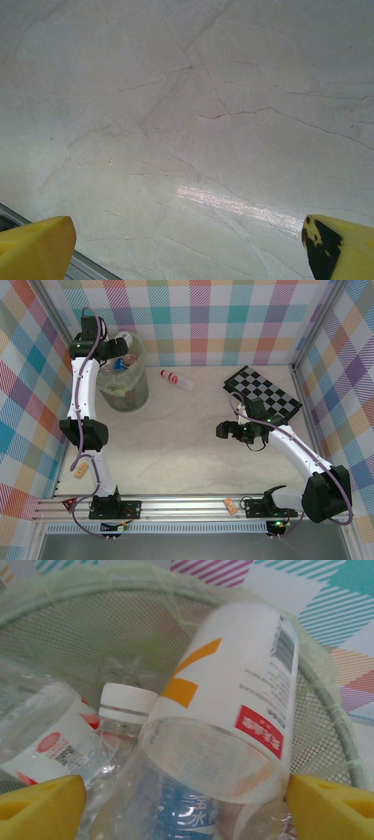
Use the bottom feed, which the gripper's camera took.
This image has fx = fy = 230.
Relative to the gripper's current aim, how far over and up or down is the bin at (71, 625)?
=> left 7.9 cm, up 5.0 cm
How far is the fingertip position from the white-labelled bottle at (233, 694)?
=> roughly 4.2 cm
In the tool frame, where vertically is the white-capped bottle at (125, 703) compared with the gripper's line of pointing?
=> up 1.8 cm
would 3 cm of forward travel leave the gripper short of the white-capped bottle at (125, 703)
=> yes
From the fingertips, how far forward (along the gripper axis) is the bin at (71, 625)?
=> roughly 9.7 cm
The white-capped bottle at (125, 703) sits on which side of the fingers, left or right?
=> left
